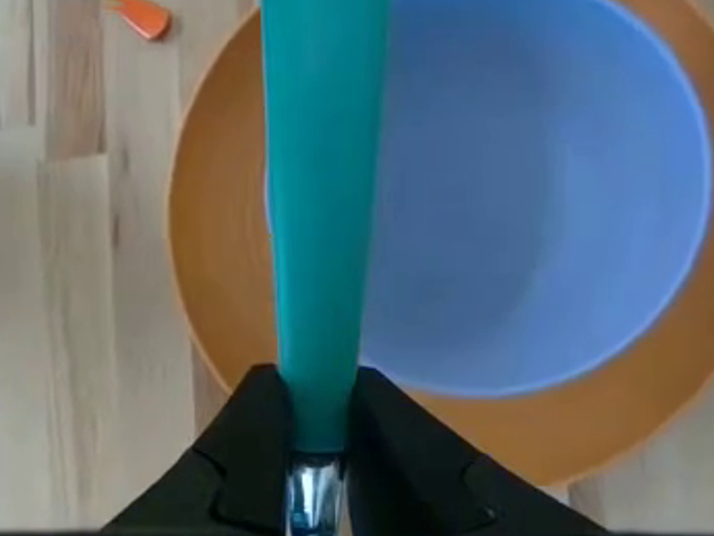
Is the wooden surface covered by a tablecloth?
No, it's bare.

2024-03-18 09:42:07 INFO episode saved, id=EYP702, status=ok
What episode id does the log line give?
The episode id in the log line is EYP702.

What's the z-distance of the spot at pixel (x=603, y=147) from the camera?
268 mm

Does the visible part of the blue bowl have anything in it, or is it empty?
The visible part of the blue bowl is empty.

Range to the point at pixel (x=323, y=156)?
75 mm

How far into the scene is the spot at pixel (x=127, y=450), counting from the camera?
339 mm

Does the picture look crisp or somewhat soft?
Somewhat soft

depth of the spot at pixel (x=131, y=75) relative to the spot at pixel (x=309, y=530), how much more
252 mm

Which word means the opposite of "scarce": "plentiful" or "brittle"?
Plentiful

